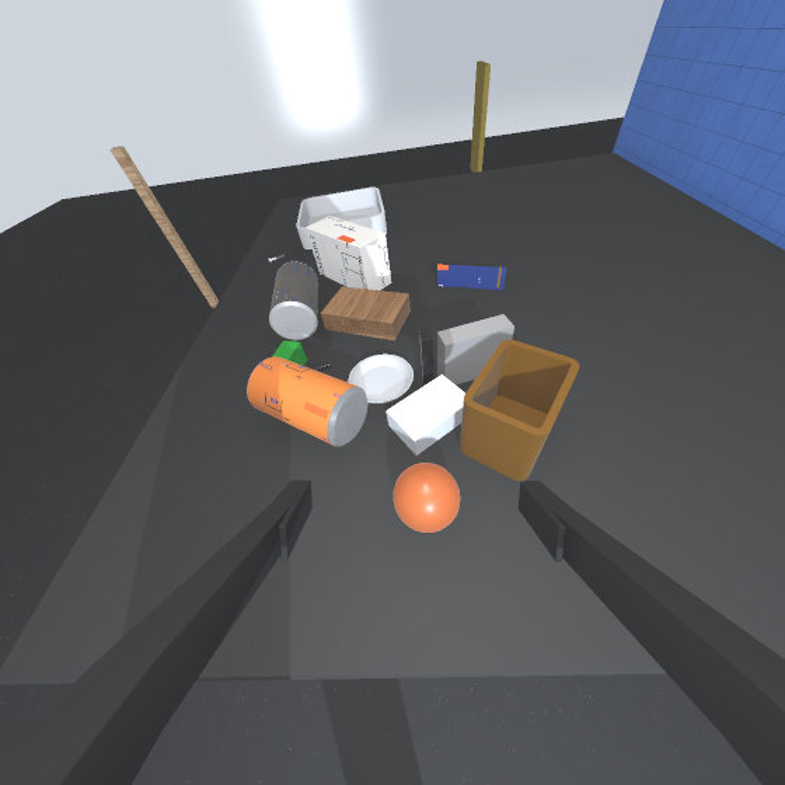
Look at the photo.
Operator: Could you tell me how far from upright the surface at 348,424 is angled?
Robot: ~0 degrees
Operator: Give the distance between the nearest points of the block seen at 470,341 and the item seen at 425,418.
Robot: ~5 mm
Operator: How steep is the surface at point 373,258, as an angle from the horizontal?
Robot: ~90 degrees
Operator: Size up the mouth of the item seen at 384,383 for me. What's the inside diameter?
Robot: ~77 mm
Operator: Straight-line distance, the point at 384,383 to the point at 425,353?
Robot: ~71 mm
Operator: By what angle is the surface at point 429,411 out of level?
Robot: ~0 degrees
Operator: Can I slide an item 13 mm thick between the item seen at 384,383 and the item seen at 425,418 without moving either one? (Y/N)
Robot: Y
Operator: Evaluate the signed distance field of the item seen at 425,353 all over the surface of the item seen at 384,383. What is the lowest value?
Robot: ~11 mm
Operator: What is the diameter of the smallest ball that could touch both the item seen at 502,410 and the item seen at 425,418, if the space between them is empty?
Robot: ~6 mm
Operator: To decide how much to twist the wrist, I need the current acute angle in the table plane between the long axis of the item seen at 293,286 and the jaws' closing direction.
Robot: ~81 degrees
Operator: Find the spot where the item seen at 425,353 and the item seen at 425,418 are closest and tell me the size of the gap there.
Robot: ~15 mm
